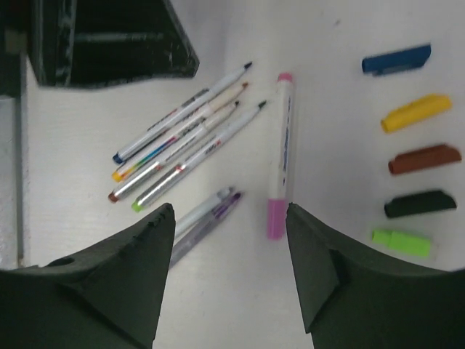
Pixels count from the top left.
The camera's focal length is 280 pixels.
Only counting the approach direction, the pen at x=205, y=94 is forward of the fingertip plane by eleven centimetres.
To line the gripper up with the pen at x=205, y=94, it needs to move two centimetres left.
The straight-line distance between the gripper tips and the pink cap at x=277, y=206 is seven centimetres.
